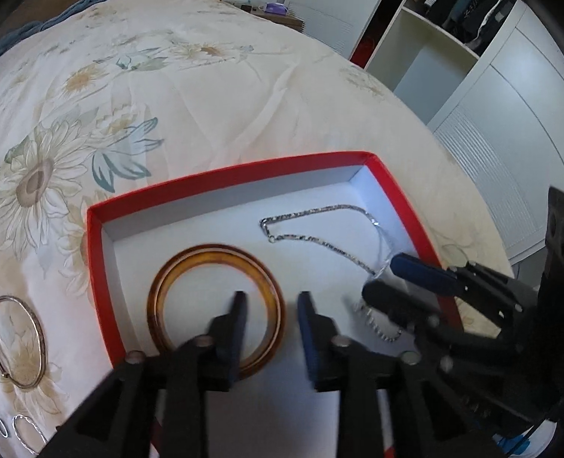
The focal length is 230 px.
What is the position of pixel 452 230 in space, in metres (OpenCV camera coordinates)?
(0.192, -0.001, 0.207)

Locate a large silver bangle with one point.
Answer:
[15,340]

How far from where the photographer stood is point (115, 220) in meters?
0.098

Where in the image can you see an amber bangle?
[200, 249]

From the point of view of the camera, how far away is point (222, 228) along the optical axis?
0.460ft

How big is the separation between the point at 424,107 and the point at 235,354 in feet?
5.893

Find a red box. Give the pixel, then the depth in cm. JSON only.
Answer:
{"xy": [230, 169], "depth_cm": 12.0}

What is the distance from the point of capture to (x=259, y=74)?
23.5 cm

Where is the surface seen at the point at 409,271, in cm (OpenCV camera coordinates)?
(9.1, 2.9, 14.3)

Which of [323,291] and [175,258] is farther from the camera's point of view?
[323,291]

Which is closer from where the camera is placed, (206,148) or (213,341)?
(213,341)

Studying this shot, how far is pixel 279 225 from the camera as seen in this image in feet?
0.512

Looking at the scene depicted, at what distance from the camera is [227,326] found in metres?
0.087

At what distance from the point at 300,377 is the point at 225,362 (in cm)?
6.9

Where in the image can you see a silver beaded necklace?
(314, 237)

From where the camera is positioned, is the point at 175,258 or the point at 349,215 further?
the point at 349,215

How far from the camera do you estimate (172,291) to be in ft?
0.374

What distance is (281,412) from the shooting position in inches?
3.97

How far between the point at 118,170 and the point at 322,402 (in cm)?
21.1

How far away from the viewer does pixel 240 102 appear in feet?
0.649

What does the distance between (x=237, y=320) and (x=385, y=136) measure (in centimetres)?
25.5
